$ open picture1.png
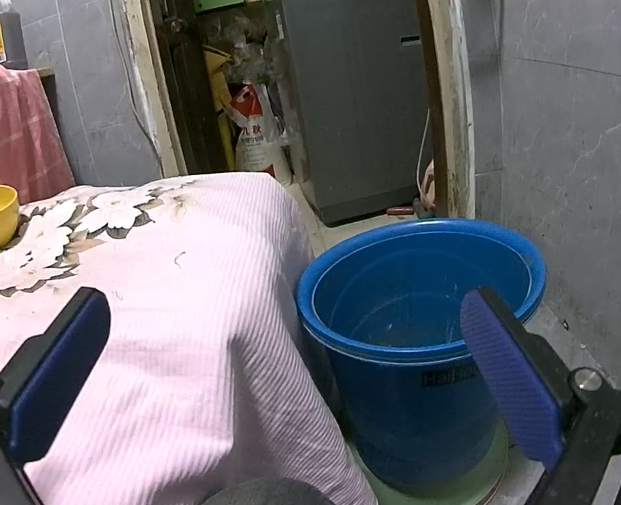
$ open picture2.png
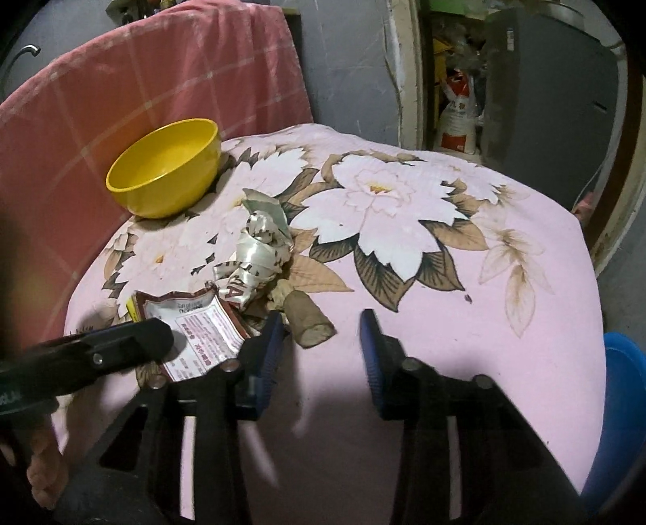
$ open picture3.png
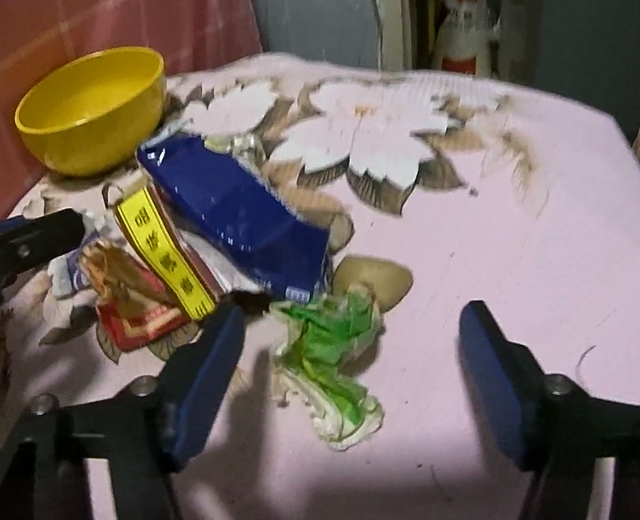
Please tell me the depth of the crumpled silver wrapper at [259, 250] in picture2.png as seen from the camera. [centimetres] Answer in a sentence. The range from the camera to the crumpled silver wrapper at [259, 250] in picture2.png is 13.6 cm.
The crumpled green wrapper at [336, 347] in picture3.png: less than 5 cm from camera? no
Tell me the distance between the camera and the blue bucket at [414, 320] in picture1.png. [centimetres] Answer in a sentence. The z-distance from the camera to the blue bucket at [414, 320] in picture1.png is 59.4 cm.
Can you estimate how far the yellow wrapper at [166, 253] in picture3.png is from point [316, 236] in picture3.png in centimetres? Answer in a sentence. Taking depth into account, point [316, 236] in picture3.png and the yellow wrapper at [166, 253] in picture3.png are 6.1 cm apart.
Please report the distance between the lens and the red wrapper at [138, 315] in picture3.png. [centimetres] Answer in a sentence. The camera is separated from the red wrapper at [138, 315] in picture3.png by 14.8 cm.
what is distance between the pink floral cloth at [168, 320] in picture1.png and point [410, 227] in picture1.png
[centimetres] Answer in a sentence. The vector from the pink floral cloth at [168, 320] in picture1.png to point [410, 227] in picture1.png has a length of 36.1 cm.
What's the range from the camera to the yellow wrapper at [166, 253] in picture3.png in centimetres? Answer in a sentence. The yellow wrapper at [166, 253] in picture3.png sits 14.0 cm from the camera.
